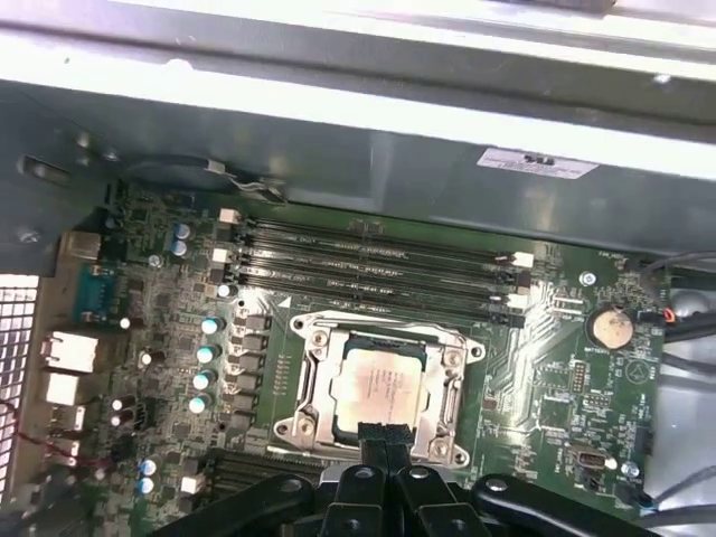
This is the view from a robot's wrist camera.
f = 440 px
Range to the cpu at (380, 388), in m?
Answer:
0.227 meters
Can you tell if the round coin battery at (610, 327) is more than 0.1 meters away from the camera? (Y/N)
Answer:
Y
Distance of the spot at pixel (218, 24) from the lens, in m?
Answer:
0.088 meters
